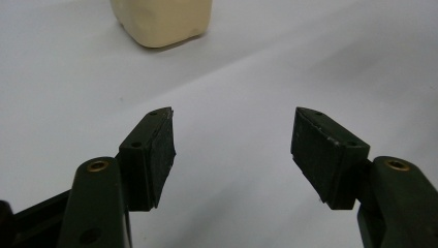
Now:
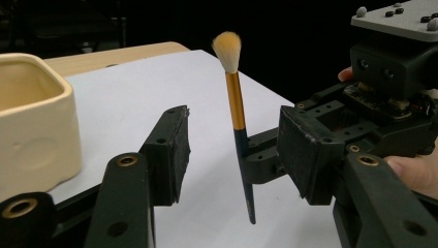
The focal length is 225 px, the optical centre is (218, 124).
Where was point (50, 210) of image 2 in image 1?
on the gripper
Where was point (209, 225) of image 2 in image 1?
[346, 96]
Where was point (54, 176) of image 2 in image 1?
[190, 23]
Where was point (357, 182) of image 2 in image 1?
on the gripper
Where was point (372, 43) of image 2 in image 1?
moved
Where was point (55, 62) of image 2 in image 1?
out of view
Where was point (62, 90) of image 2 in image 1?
out of view
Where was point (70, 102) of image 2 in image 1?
out of view
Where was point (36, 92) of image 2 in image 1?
out of view
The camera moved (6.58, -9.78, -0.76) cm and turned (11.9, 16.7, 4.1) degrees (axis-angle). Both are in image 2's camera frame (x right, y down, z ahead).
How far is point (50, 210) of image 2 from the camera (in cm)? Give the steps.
Same point in image 1: it moves with the camera, so can't triangulate
Estimated depth ~ 6.1 cm
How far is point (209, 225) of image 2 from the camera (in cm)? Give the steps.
Same point in image 1: (346, 96)
Lens distortion: small
Without the rotation = (346, 96) rotated by (-11.9, -16.7, -4.1) degrees = (269, 138)
Parallax in y = 138 - 225 = -87 px
Pixels from centre = 138 - 124 = 14 px
Depth = (focal length * move down - pixels from centre * move ahead) / parallax = (225 * (-9.78) - 14 * (-0.76)) / (-87) = (-2200.5 - (-10.64)) / (-87) = -2189.86 / (-87) = 25.2 cm
